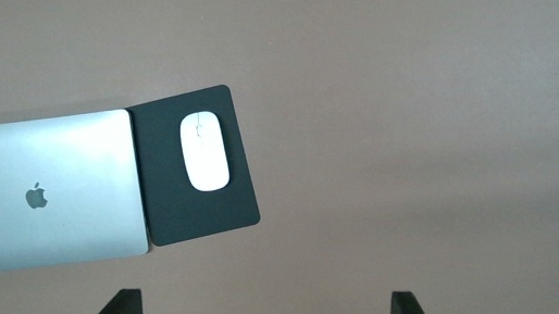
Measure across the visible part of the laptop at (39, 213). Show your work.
Actual size ~ 21.1 cm
Edges: (29, 120), (46, 265)
Size in the image = sqrt((46 - 29)**2 + (265 - 120)**2) = 146 px
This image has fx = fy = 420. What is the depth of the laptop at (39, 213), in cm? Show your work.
Distance = focal length * actual size / size in the image = 420 * 21.1 / 146 = 60.7 cm
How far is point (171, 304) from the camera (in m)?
0.620
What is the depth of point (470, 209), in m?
0.617
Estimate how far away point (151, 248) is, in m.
0.616
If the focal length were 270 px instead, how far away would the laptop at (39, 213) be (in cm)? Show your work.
Distance = focal length * actual size / size in the image = 270 * 21.1 / 146 = 39.0 cm
